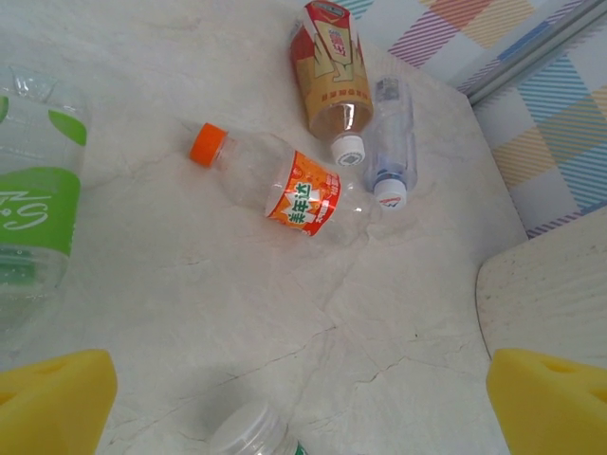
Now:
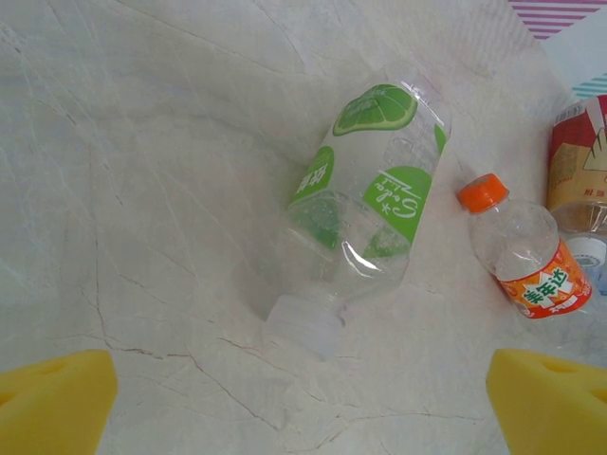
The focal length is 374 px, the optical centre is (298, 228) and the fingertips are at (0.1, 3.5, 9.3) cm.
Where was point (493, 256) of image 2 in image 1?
[249, 197]
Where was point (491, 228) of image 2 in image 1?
[233, 173]
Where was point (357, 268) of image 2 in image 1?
out of view
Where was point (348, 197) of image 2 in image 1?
out of view
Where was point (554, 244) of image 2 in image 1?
[288, 162]
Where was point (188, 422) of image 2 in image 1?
out of view
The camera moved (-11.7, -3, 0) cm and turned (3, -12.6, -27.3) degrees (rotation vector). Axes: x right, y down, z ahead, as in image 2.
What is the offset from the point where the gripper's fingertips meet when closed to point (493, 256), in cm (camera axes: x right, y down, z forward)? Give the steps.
Same point in image 1: (249, 197)
Lens distortion: small
With the camera's turn undone = (249, 197) rotated by (-3, 12.6, 27.3) degrees = (344, 216)
Shift in x = 344 − 493 = -149 px
Pixels from centre = 344 − 298 = 46 px
Depth = (focal length × move right − pixels from centre × move ahead) / shift = (374 × (-11.7) − 46 × 0) / (-149) = (-4375.8 − 0) / (-149) = -4375.8 / (-149) = 29.4 cm
Right of the camera ≈ 15.5 cm
Down from the camera ≈ 2.2 cm
From the fingertips = (right, down, depth) − fingertips = (15.5, 2.2, 29.4) − (0.1, 3.5, 9.3) = (15.4, -1.3, 20.1) cm
Between the fingers? no
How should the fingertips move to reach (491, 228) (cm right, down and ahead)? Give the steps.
Same point in image 1: (233, 173)
Lens distortion: small
With the camera's turn undone = (233, 173) rotated by (-3, 12.6, 27.3) degrees = (340, 188)
Shift in x = 340 − 491 = -151 px
Pixels from centre = 340 − 298 = 42 px
Depth = (focal length × move right − pixels from centre × move ahead) / shift = (374 × (-11.7) − 42 × 0) / (-151) = (-4375.8 − 0) / (-151) = -4375.8 / (-151) = 29.0 cm
Right of the camera ≈ 15.2 cm
Down from the camera ≈ 0.0 cm
From the fingertips = (right, down, depth) − fingertips = (15.2, 0.0, 29.0) − (0.1, 3.5, 9.3) = (15.1, -3.5, 19.7) cm
Between the fingers? no
